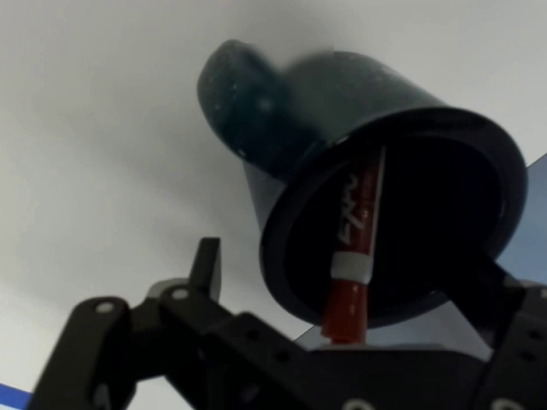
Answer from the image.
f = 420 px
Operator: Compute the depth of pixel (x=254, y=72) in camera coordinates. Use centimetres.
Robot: 15.1
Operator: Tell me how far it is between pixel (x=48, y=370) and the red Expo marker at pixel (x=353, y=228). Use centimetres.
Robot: 13.0
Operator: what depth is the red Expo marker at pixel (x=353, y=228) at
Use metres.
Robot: 0.182
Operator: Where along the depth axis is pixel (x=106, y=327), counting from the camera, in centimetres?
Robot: 9.7
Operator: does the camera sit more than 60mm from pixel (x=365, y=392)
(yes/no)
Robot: yes
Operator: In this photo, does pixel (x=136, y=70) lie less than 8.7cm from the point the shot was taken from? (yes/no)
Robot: no
